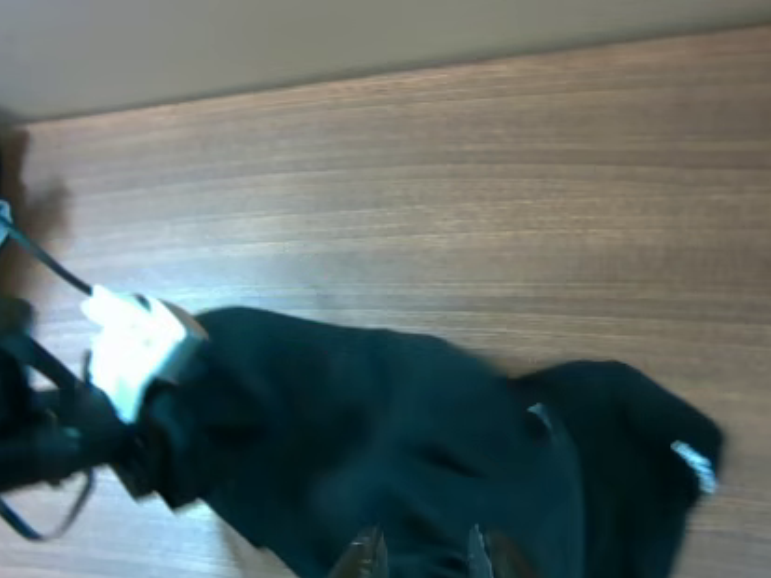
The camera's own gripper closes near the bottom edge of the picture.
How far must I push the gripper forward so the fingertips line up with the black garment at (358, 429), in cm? About 31.5 centimeters.
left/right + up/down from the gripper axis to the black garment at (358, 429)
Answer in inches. Left: 2.6 inches; down: 7.3 inches.
